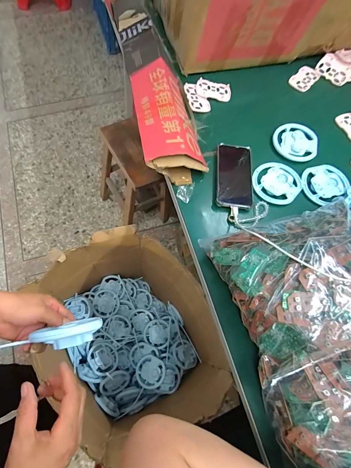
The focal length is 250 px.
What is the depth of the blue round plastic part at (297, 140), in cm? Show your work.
Edge pixels: (271, 142), (318, 142)
Real span ≈ 11.1 cm
Span in the image = 318 - 271 = 47 px
Distance = focal length × real span / span in the image = 250 × 11.1 / 47 = 59.0 cm
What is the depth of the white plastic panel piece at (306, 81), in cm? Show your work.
Edge pixels: (314, 68), (294, 89)
Real span ≈ 7.9 cm
Span in the image = √((314 - 294)² + (89 - 68)²) = 29 px
Distance = focal length × real span / span in the image = 250 × 7.9 / 29 = 68.1 cm
